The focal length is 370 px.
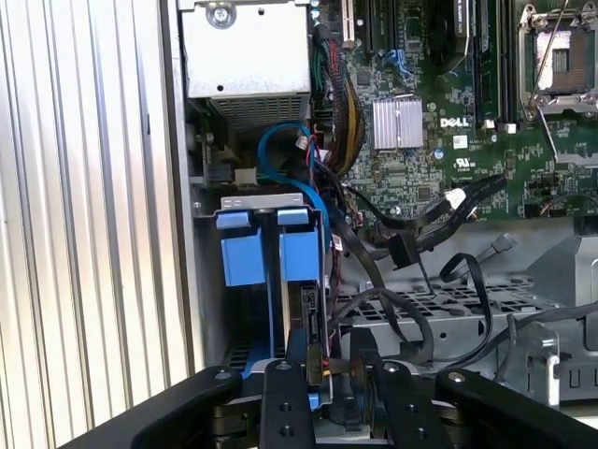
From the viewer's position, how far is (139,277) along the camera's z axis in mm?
356

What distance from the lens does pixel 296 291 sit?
0.21 metres

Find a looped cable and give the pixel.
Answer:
(272, 136)

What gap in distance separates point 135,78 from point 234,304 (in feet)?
0.76

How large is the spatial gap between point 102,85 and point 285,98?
0.24 metres

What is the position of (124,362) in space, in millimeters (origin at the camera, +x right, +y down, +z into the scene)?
(-172, 131, 361)

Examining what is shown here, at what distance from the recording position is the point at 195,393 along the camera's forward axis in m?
0.10

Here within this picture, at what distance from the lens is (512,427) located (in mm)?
86

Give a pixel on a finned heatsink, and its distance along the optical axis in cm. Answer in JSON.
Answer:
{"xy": [397, 124], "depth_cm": 32.4}

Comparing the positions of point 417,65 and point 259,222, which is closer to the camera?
point 259,222

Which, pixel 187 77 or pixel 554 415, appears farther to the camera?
pixel 187 77

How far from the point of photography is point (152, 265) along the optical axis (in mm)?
356

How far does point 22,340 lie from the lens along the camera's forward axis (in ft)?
1.16

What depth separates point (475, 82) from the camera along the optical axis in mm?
328

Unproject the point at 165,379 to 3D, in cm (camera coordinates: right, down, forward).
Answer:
(-13.3, 14.9, 36.4)

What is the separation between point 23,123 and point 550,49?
0.49 m

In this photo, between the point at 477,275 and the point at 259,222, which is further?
the point at 477,275

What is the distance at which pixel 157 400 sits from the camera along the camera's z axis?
93 mm

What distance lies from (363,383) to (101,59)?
36.8 cm
